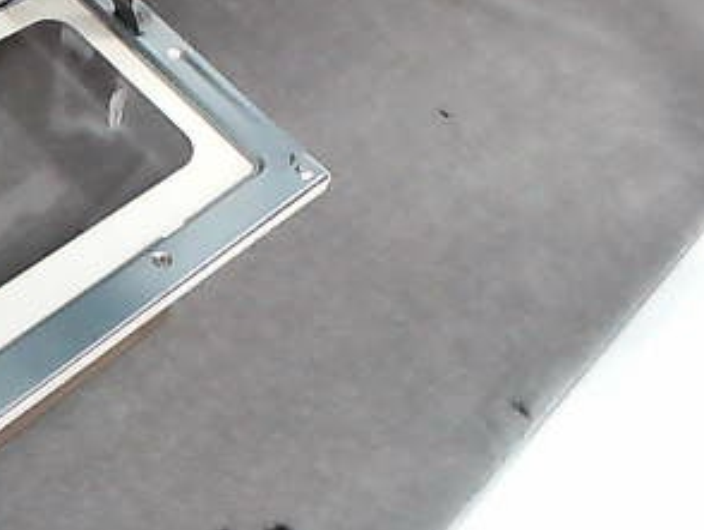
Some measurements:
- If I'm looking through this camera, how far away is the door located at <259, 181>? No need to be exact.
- 17 inches
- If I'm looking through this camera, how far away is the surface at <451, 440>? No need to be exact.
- 18 inches
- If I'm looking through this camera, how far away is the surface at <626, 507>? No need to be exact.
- 18 inches
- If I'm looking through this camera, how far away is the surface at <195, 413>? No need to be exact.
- 16 inches
